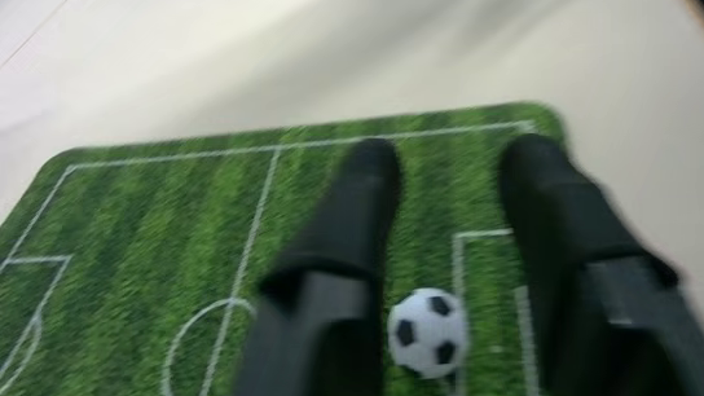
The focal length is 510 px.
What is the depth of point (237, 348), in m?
0.162
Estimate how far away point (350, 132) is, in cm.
22.8
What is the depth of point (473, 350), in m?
0.150
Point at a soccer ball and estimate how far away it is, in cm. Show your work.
Location: (427, 324)
Edge pixels: (424, 288), (432, 379)
Size in the image = √((432 − 424)² + (379 − 288)²) = 91 px
True size ≈ 2.3 cm
Distance from the camera = focal length × true size ÷ size in the image = 510 × 2.3 ÷ 91 = 12.9 cm
